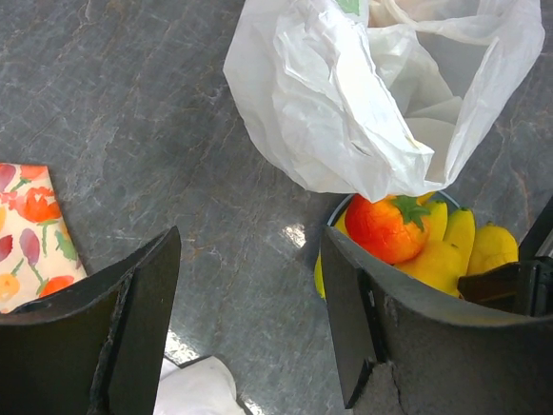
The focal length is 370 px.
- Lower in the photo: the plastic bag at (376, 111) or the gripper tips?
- In the photo, the gripper tips appear lower than the plastic bag at (376, 111).
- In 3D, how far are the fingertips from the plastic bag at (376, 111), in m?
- Distance from the claw tips to the plastic bag at (376, 111) is estimated at 0.091 m.
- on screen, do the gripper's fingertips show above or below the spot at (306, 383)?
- In the photo, the gripper's fingertips are above the spot at (306, 383).
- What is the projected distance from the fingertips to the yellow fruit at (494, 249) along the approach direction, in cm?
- Ignoring sideways offset, the yellow fruit at (494, 249) is ahead of the fingertips along the approach axis by 11.2 cm.
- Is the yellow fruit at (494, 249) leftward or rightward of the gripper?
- Relative to my fingers, the yellow fruit at (494, 249) is on my right.
